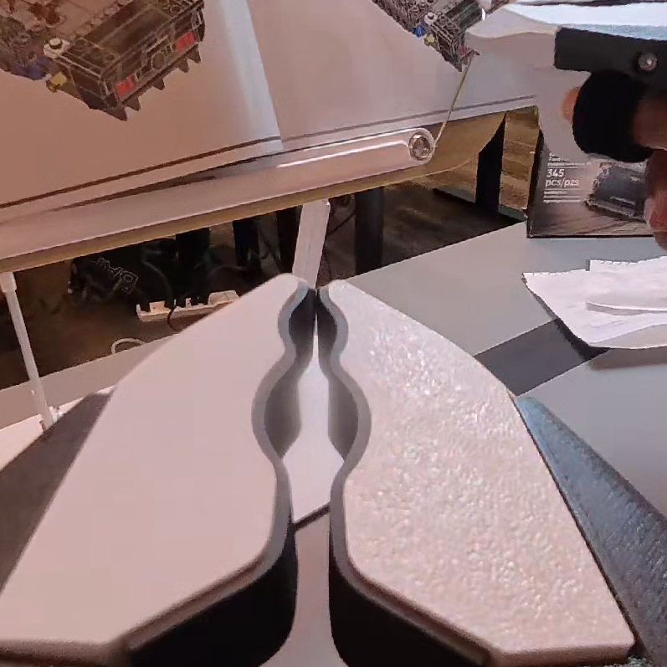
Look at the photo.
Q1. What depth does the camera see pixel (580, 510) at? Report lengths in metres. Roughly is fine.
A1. 0.08 m.

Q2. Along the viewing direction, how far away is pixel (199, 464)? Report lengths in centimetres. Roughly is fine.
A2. Maybe 8 cm.

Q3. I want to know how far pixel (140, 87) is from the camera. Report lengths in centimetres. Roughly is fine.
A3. I'd say 21 cm.

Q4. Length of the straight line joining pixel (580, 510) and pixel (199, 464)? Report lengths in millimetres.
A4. It comes to 45 mm.

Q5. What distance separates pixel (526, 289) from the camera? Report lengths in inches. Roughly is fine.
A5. The depth is 20 in.

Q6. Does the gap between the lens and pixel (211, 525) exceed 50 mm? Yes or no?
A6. Yes.

